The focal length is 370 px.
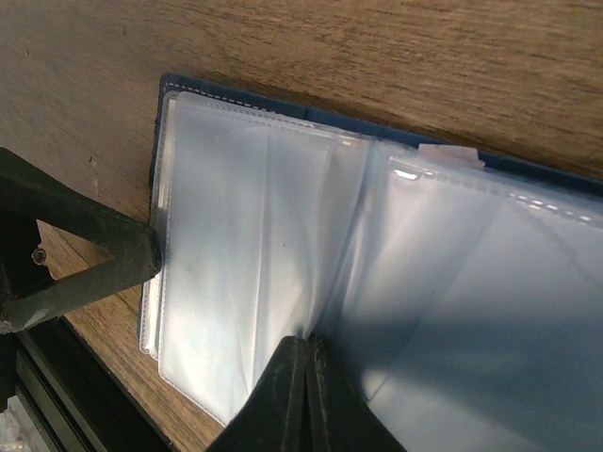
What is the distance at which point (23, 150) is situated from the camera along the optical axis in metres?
0.200

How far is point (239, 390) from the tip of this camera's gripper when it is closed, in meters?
0.028

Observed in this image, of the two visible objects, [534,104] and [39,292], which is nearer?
[534,104]

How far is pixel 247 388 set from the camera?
10.7 cm

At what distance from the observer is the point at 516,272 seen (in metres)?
0.066

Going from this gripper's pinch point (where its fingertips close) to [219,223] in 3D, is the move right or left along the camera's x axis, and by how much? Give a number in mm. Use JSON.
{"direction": "left", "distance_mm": 24}

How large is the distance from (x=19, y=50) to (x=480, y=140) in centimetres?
22.6

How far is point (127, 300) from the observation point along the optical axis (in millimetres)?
156

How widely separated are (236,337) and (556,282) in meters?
0.080

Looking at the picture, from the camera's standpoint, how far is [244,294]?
0.334ft

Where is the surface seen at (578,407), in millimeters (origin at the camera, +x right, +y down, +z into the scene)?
(48, 31, 63)

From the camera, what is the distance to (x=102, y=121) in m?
0.150

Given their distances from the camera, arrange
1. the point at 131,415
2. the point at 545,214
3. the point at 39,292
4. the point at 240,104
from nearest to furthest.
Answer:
the point at 545,214, the point at 240,104, the point at 39,292, the point at 131,415

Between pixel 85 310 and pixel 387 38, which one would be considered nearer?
pixel 387 38

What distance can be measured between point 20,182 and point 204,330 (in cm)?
7.3

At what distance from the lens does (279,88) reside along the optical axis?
0.319 feet

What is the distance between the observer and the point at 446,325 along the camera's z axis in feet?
0.239

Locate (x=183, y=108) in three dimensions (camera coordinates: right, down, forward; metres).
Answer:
(-0.034, -0.035, 0.108)

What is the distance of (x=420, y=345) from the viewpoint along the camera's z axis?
7.6 cm

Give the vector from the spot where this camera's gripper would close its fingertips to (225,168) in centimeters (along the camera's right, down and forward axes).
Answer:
(-2.2, -5.0, 0.6)

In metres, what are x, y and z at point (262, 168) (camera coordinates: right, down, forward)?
(-0.009, -0.015, 0.093)

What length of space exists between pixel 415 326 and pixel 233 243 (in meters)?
0.052

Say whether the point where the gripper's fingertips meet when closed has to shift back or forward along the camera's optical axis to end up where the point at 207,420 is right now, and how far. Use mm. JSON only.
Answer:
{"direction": "forward", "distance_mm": 39}

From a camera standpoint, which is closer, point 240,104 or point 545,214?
point 545,214

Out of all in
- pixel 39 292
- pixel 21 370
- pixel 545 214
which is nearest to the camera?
pixel 545 214

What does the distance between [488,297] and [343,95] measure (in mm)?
54
